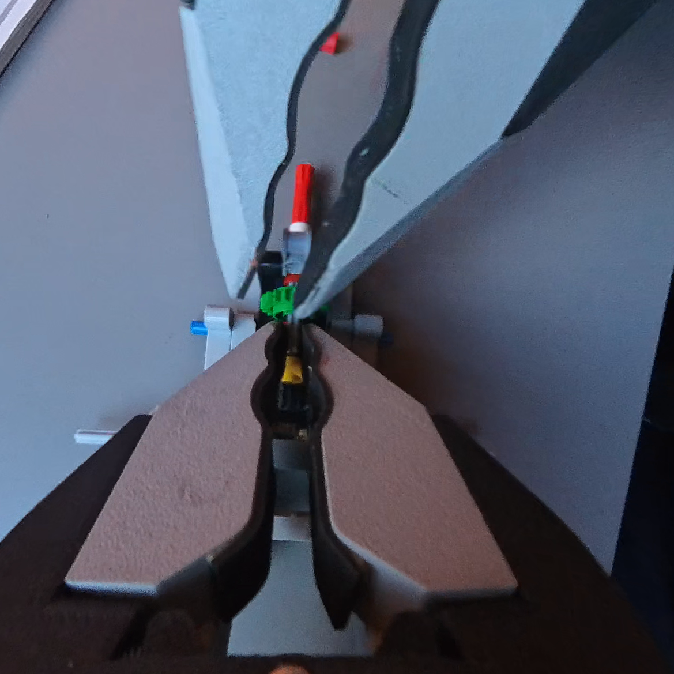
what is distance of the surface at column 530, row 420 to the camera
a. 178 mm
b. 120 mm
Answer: a.
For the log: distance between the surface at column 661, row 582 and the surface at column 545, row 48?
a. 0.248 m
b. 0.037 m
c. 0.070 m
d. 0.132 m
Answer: a.
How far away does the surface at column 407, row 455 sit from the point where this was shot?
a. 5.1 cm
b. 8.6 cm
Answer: b.
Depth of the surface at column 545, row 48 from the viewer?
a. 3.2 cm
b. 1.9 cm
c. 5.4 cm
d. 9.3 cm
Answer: d.
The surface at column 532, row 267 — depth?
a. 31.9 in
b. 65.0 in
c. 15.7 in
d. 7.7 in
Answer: d.
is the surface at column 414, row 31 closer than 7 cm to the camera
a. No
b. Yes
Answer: a.
